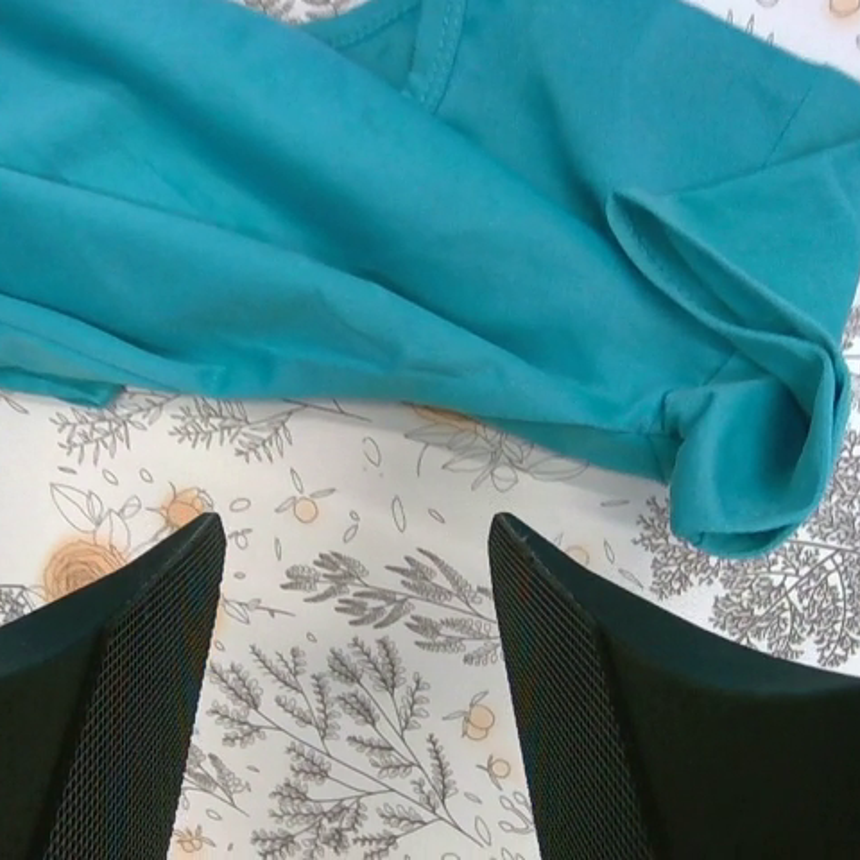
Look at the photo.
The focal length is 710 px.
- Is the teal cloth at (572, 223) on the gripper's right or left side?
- Horizontally, the teal cloth at (572, 223) is offset from the gripper to the right.
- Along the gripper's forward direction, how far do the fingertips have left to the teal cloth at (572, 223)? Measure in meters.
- Only counting the approach direction, the teal cloth at (572, 223) is forward of the fingertip plane by 0.103 meters.
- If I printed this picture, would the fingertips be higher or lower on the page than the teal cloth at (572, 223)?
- In the picture, the fingertips appear lower than the teal cloth at (572, 223).
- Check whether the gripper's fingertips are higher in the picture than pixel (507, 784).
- Yes.
